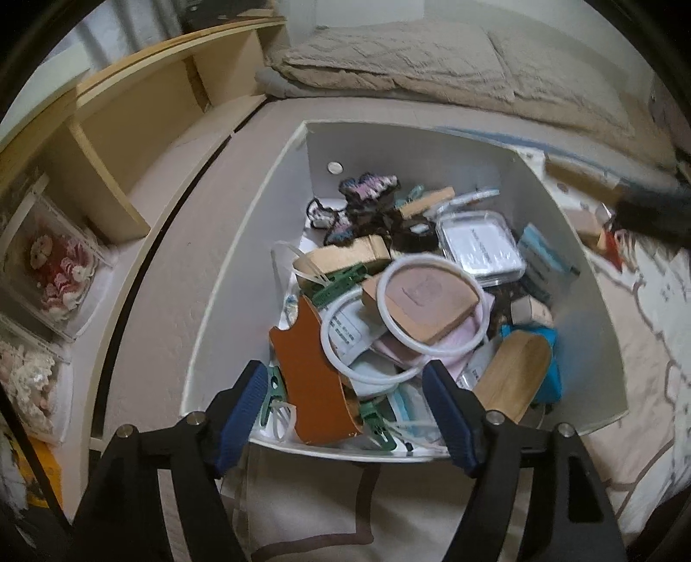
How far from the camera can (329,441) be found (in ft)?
0.51

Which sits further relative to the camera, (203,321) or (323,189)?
(323,189)

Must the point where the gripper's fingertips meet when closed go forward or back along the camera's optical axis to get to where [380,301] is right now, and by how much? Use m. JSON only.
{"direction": "forward", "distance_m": 0.035}

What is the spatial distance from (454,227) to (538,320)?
4.41 inches

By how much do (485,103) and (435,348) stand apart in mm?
797

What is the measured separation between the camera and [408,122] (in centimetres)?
49.0

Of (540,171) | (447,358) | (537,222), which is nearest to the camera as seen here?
(447,358)

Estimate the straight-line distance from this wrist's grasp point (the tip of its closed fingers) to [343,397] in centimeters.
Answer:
3.7

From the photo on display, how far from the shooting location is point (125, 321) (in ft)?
0.95

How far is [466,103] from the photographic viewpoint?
0.55 metres

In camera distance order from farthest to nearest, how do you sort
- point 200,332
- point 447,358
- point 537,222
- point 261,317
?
point 537,222
point 261,317
point 447,358
point 200,332

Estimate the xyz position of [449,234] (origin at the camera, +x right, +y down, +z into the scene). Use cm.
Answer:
(9.3, -5.4, 21.7)

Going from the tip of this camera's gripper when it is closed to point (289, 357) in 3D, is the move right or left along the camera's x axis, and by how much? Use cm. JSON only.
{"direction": "left", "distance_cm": 3.9}

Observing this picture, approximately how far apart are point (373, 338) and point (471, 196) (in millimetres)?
190

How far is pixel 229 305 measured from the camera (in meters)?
0.14

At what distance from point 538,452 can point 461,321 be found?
12.4 centimetres

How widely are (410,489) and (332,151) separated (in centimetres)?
34.8

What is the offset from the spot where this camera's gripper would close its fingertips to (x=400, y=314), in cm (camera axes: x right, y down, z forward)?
(3.6, -2.4, 3.4)

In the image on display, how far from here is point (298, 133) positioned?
0.23 meters

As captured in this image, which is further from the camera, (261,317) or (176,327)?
(176,327)

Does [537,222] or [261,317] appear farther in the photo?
[537,222]

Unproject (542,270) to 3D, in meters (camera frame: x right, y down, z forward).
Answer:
(0.172, -0.022, 0.182)

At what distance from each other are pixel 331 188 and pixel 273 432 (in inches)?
11.29

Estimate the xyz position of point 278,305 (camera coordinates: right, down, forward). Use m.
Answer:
(-0.056, 0.008, 0.228)

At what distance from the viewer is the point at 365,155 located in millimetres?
284

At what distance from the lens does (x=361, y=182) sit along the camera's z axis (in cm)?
27.9

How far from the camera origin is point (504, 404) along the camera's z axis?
5.34 inches
